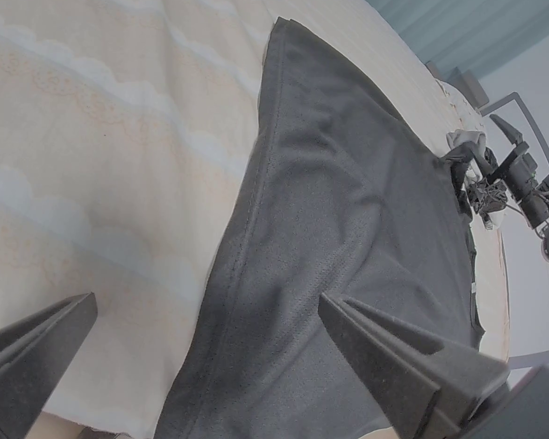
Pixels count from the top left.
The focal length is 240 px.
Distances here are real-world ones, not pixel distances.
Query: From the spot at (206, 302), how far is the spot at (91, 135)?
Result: 3.8 inches.
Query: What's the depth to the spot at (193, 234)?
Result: 4.5 inches.
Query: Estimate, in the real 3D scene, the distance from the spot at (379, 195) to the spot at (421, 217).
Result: 4.9 inches.
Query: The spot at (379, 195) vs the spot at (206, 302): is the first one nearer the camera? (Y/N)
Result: N.
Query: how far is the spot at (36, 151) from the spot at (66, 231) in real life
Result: 1.6 inches.
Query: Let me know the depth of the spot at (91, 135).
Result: 3.4 inches.
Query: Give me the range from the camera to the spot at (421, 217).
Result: 12.1 inches.
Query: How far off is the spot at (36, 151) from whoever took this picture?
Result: 2.7 inches.
